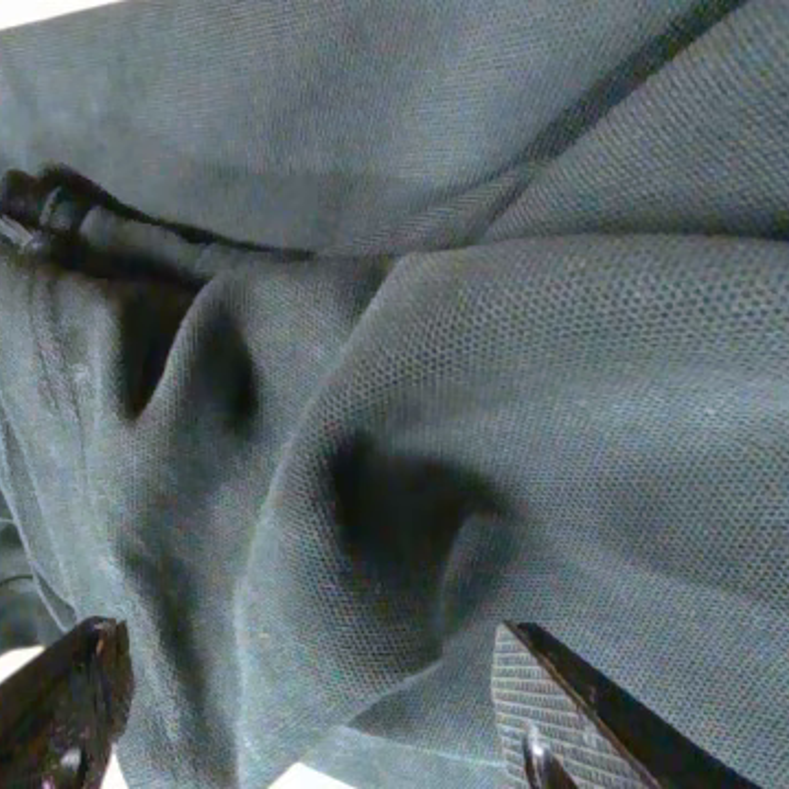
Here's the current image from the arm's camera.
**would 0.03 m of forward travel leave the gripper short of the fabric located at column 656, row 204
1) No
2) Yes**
2) Yes

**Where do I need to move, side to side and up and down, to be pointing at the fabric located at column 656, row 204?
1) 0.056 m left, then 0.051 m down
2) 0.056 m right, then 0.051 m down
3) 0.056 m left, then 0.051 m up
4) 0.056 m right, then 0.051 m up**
4) 0.056 m right, then 0.051 m up

